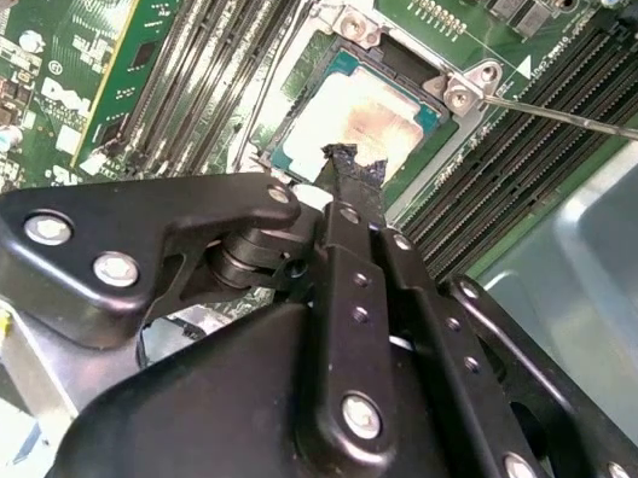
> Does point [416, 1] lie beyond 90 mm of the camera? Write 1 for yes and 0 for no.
1
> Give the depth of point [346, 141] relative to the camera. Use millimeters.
182 mm.
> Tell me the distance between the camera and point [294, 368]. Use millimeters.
74 mm.
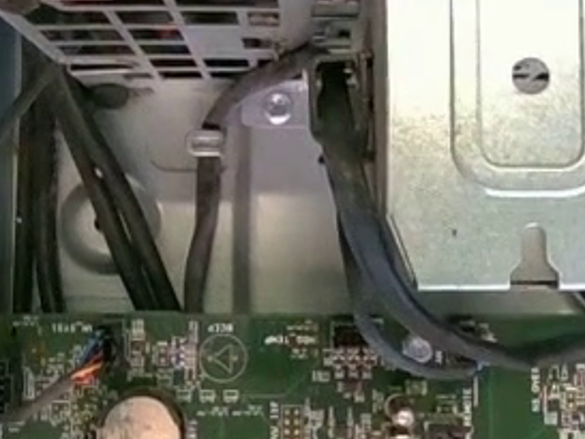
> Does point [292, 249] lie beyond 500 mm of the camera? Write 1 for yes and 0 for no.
0
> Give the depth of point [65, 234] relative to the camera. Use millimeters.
239 mm.
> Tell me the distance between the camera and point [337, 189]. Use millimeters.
154 mm.
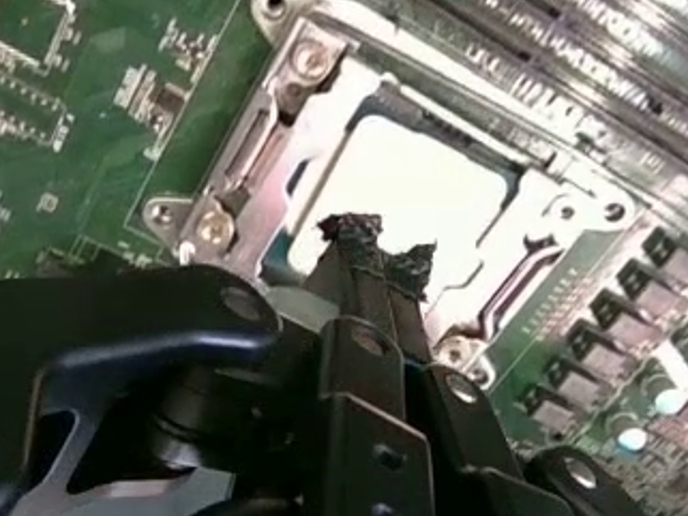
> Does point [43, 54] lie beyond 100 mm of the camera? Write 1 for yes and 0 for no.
1
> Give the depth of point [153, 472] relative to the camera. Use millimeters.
106 mm.
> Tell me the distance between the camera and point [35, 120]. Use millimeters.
197 mm.
